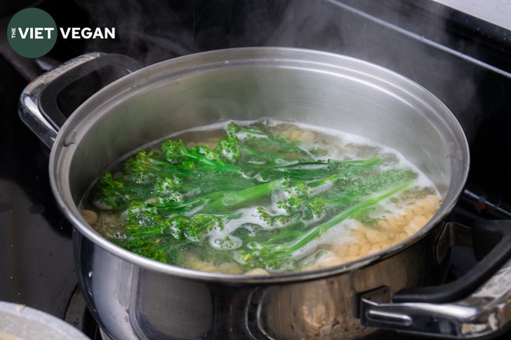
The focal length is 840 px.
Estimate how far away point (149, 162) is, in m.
0.59
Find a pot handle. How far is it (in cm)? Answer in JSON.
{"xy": [58, 81], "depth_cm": 55.8}
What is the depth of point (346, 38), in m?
0.68
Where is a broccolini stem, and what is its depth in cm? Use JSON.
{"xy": [344, 216], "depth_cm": 53.3}
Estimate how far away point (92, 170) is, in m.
0.57
